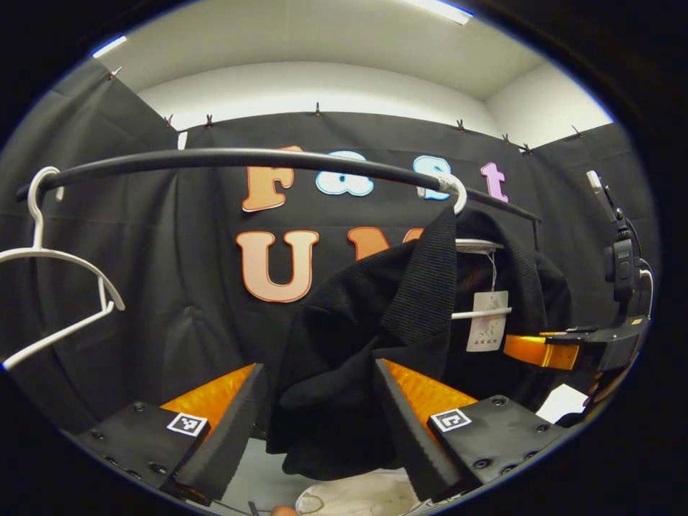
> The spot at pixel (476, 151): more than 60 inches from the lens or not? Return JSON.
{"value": false}
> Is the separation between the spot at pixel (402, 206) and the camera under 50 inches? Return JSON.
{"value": true}
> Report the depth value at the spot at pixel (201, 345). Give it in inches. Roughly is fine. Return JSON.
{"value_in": 30}
